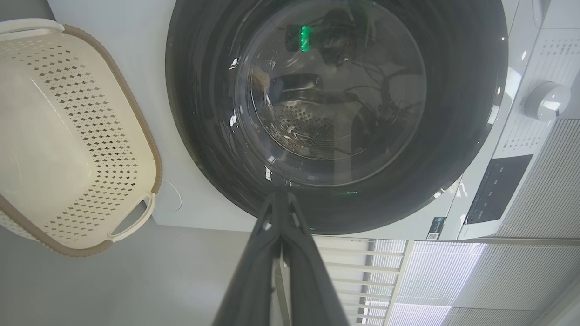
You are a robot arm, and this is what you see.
- Camera distance of point (531, 93), in m? Number only.
= 0.289
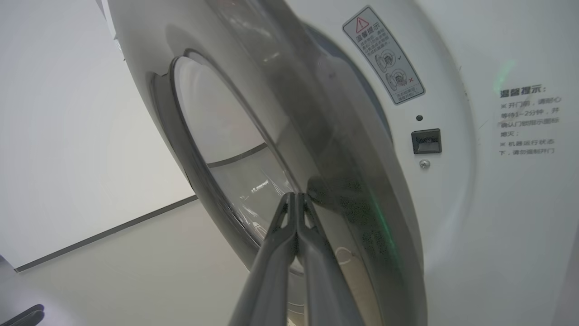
- Camera distance of point (500, 189), in m? Number only.
= 0.132
